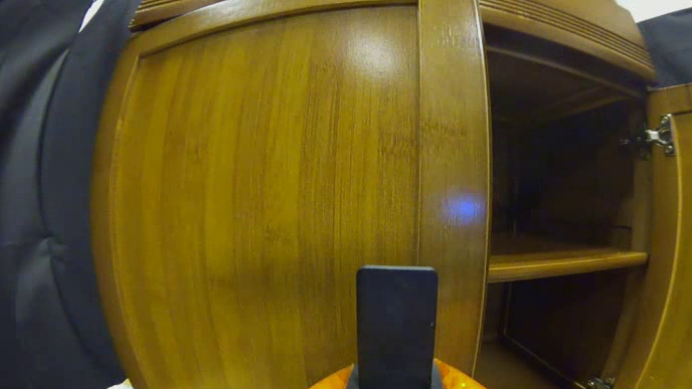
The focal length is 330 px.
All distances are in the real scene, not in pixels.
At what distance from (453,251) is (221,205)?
131mm

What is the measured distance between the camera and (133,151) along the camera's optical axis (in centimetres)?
19.4

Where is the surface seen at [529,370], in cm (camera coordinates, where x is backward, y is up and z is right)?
(-39.9, -33.4, 30.2)

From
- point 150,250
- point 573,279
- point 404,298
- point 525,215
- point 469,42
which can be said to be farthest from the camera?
point 525,215

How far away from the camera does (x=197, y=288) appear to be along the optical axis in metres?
0.180

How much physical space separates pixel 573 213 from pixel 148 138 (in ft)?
1.598

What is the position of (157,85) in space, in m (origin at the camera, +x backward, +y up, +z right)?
(-0.192, 0.091, -0.138)

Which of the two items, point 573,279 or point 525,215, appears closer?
point 573,279

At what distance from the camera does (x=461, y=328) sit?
138mm

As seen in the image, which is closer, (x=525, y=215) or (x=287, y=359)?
(x=287, y=359)

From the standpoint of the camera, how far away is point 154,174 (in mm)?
190

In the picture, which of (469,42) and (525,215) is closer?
(469,42)

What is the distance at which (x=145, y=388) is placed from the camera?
0.190m

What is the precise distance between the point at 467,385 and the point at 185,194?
19.1cm

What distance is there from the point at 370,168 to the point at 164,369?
0.233 meters

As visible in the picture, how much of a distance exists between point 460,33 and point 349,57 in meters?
0.063

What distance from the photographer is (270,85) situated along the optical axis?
17.5cm

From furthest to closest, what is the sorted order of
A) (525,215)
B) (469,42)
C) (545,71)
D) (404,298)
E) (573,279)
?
(525,215) → (573,279) → (545,71) → (469,42) → (404,298)

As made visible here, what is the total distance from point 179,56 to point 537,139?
517 mm

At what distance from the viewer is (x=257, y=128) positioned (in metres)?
0.175

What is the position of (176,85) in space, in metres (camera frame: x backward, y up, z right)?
(-0.189, 0.086, -0.118)

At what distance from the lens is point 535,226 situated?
455 mm

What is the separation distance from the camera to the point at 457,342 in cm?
13.7
